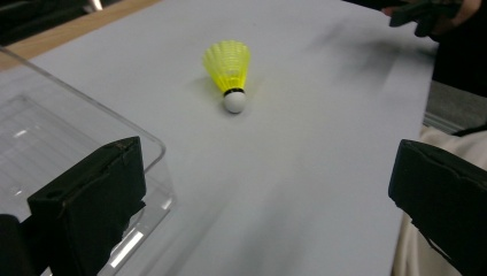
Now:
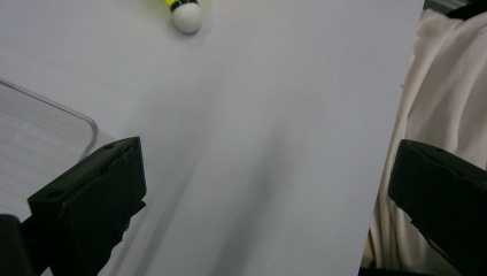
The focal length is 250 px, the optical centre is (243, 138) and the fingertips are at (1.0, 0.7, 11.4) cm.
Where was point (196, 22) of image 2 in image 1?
[241, 106]
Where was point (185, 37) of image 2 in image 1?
[230, 115]
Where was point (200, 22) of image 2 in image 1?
[244, 106]
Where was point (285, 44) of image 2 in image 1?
[308, 131]
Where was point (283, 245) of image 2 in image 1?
out of view
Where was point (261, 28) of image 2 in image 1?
[290, 117]
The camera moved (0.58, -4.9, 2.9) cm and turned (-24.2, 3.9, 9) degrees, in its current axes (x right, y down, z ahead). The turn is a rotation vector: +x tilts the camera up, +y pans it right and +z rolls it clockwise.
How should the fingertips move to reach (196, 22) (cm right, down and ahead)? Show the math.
In image 1: (241, 106)
Lens distortion: small
Without the rotation = (241, 106) rotated by (24.2, -3.9, -9) degrees = (207, -13)
Shift in y = -13 − 22 = -35 px
Pixels from centre = -13 − 138 = -151 px
Depth = (focal length × move down − pixels from centre × move ahead) ÷ shift = (250 × (-4.9) − (-151) × 2.9) ÷ (-35) = (-1225 − (-437.9)) ÷ (-35) = -787.1 ÷ (-35) = 22.5 cm
Right of the camera = (x − centre x) × depth ÷ focal length = (196 − 243) × 22.5 ÷ 250 = -4.2 cm
Down from the camera = (y − centre y) × depth ÷ focal length = (22 − 138) × 22.5 ÷ 250 = -10.4 cm
From the fingertips = (right, down, depth) − fingertips = (-4.2, -10.4, 22.5) − (1.0, 0.7, 11.4) = (-5.2, -11.1, 11.1) cm
Between the fingers? no
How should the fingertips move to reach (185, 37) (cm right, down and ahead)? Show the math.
In image 1: (230, 115)
Lens distortion: small
Without the rotation = (230, 115) rotated by (24.2, -3.9, -9) degrees = (196, 1)
Shift in y = 1 − 37 = -36 px
Pixels from centre = 1 − 138 = -137 px
Depth = (focal length × move down − pixels from centre × move ahead) ÷ shift = (250 × (-4.9) − (-137) × 2.9) ÷ (-36) = (-1225 − (-397.3)) ÷ (-36) = -827.7 ÷ (-36) = 23.0 cm
Right of the camera = (x − centre x) × depth ÷ focal length = (185 − 243) × 23.0 ÷ 250 = -5.3 cm
Down from the camera = (y − centre y) × depth ÷ focal length = (37 − 138) × 23.0 ÷ 250 = -9.3 cm
From the fingertips = (right, down, depth) − fingertips = (-5.3, -9.3, 23.0) − (1.0, 0.7, 11.4) = (-6.3, -10.0, 11.6) cm
Between the fingers? no
